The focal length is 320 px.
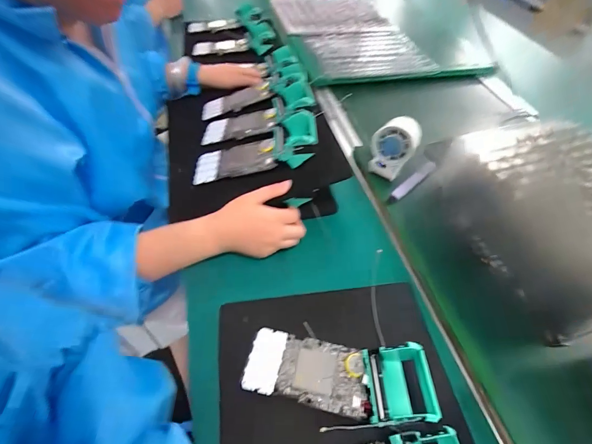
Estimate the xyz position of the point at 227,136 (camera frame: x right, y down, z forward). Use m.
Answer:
(-0.117, -0.146, 0.537)

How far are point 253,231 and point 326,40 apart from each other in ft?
2.324

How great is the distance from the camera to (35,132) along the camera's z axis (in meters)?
0.299

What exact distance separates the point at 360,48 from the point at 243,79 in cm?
39.5

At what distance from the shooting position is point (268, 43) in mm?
818

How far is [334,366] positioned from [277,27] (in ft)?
3.145

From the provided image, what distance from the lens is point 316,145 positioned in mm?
438

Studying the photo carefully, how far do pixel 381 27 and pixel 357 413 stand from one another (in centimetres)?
100.5

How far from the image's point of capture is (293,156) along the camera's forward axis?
44.7 cm

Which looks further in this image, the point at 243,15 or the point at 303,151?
the point at 243,15

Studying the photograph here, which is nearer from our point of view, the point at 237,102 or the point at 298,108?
the point at 298,108

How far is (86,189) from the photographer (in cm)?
37.6

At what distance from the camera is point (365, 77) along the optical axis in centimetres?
77.3

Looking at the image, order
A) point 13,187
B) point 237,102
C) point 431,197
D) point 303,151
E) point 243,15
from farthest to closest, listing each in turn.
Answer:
point 243,15 > point 237,102 > point 431,197 > point 303,151 > point 13,187

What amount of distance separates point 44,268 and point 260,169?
286 mm

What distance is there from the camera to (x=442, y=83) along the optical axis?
0.813 m

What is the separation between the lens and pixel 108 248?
384 millimetres

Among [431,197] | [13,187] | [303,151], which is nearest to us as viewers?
[13,187]

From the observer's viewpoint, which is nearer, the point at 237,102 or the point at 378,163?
the point at 378,163

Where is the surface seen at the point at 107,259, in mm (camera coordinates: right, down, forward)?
(-226, 45, 380)

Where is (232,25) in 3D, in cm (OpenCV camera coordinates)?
(-18.9, -58.3, 93.5)

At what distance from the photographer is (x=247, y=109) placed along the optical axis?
0.567 m

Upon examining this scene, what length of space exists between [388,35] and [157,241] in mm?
869
